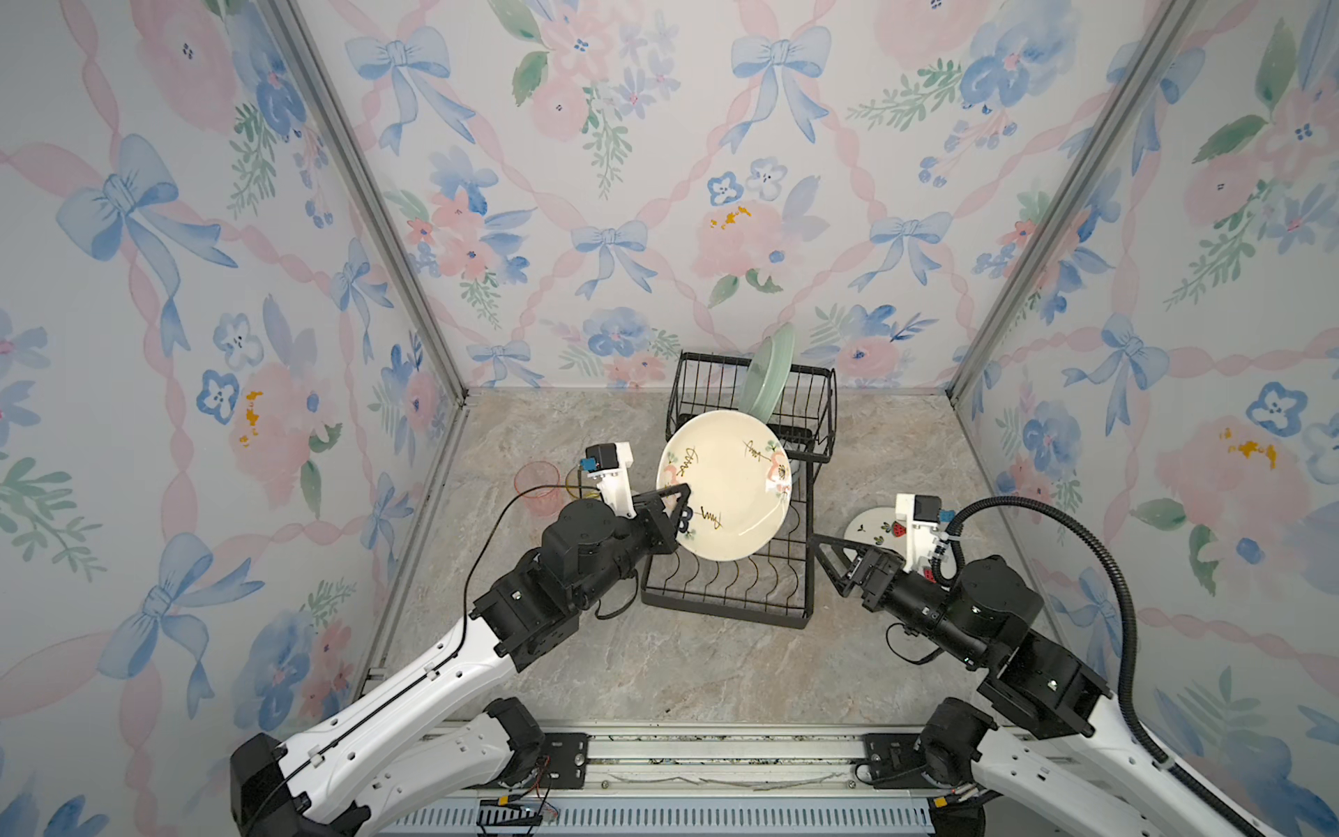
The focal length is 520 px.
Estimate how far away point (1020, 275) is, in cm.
100.3
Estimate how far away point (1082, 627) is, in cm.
88.4
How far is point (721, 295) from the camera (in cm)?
107.7
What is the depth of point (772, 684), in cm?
82.5
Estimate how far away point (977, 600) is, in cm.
48.2
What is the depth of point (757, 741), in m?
0.786
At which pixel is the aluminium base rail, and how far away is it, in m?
(814, 782), 0.739 m
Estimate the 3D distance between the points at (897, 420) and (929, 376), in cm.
17.0
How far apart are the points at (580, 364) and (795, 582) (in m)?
0.680
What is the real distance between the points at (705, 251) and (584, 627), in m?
0.721
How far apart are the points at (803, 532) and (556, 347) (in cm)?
66.4
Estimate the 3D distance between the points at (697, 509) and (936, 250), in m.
0.727
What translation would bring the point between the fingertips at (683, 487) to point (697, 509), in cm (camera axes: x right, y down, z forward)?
1.8, 2.9, 0.2
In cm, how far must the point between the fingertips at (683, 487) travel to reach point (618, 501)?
11.1
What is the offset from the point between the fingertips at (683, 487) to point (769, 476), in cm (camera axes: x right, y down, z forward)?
11.9, -1.3, 3.6
